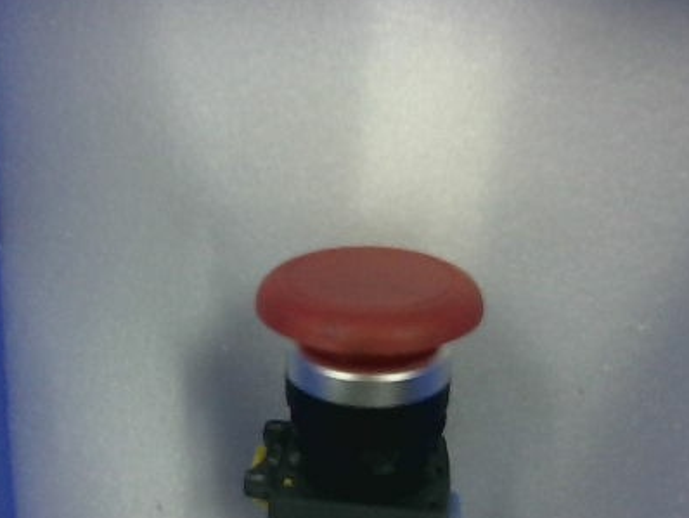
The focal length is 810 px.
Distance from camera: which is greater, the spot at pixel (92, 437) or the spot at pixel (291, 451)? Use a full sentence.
Of the spot at pixel (92, 437) and the spot at pixel (291, 451), the one sitting further away is the spot at pixel (92, 437).
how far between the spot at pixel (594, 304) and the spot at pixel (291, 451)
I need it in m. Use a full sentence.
The real-world distance between the spot at pixel (594, 304) and the spot at pixel (291, 451) is approximately 0.065 m.
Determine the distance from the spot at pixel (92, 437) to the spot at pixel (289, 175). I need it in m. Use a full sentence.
The distance of the spot at pixel (92, 437) from the spot at pixel (289, 175) is about 0.074 m.
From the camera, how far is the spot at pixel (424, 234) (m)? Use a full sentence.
The estimated depth of the spot at pixel (424, 234) from the camera is 0.158 m.
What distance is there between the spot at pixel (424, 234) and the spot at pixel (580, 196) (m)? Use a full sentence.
The segment joining the spot at pixel (424, 234) and the spot at pixel (580, 196) has a length of 0.030 m.
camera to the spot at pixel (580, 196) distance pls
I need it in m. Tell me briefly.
The spot at pixel (580, 196) sits 0.153 m from the camera.
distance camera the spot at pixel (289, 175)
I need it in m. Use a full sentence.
The estimated depth of the spot at pixel (289, 175) from the camera is 0.157 m.
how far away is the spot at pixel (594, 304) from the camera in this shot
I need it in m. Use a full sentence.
Looking through the camera, the spot at pixel (594, 304) is about 0.158 m away.
